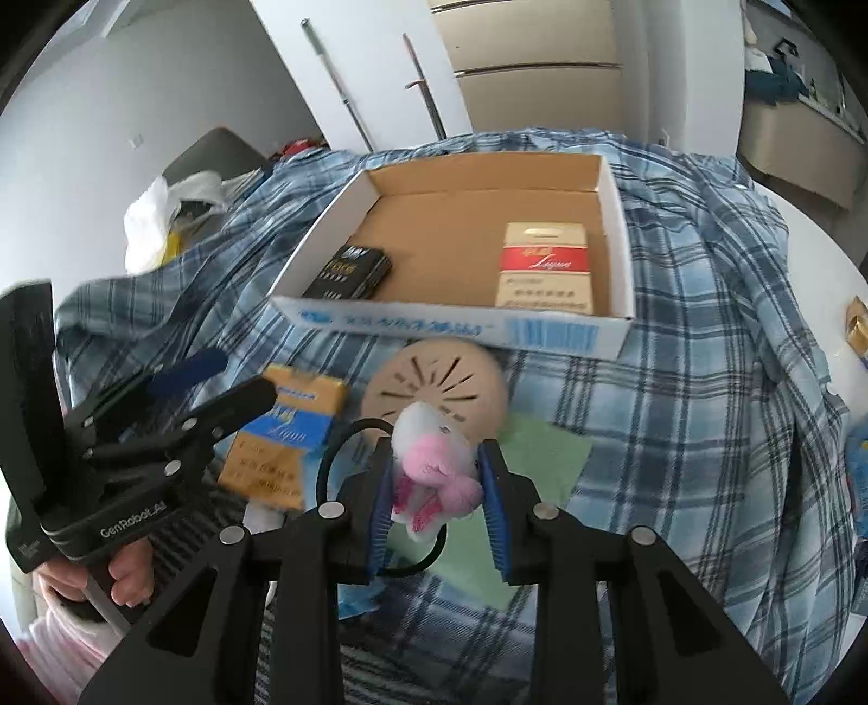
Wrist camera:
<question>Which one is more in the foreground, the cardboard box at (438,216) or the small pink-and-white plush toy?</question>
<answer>The small pink-and-white plush toy</answer>
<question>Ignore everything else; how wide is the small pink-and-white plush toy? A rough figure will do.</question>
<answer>3cm</answer>
